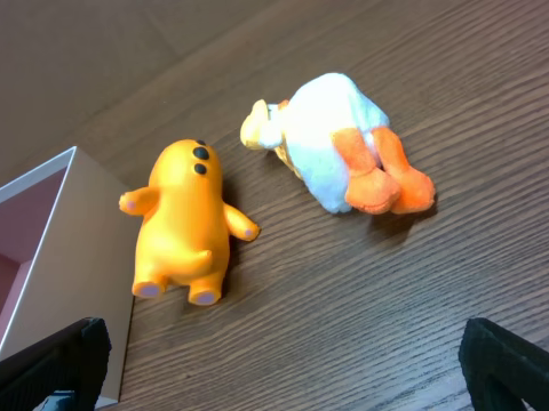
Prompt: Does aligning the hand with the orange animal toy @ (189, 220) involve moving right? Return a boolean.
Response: False

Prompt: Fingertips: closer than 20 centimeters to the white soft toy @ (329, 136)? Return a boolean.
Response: True

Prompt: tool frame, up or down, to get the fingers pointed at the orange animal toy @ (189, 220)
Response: Down.

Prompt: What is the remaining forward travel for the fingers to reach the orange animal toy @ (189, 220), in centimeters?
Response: Approximately 15.6 centimeters.

